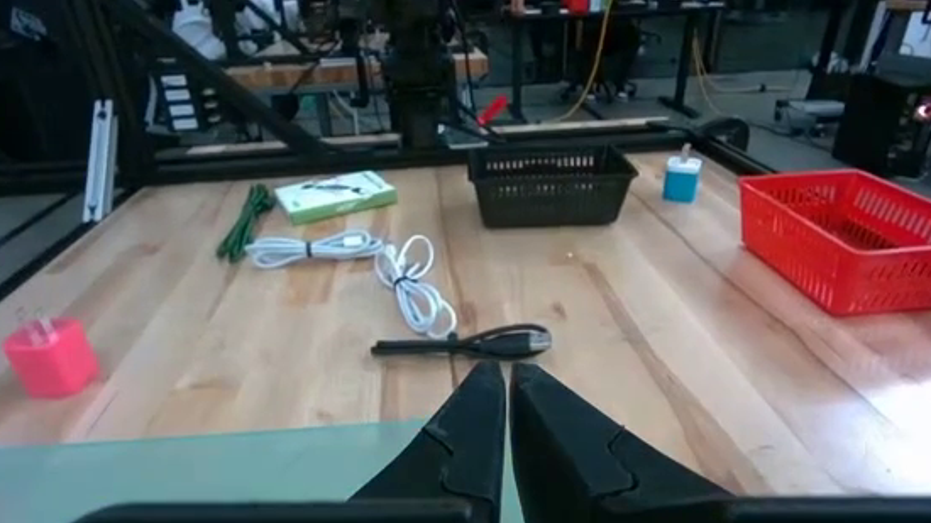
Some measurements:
The forward offset of the pink block near (53, 364) from the gripper's fingertips along the gripper's axis is 19.7 centimeters.
Aligning the TCP with the pink block near (53, 364) requires a shift to the left.
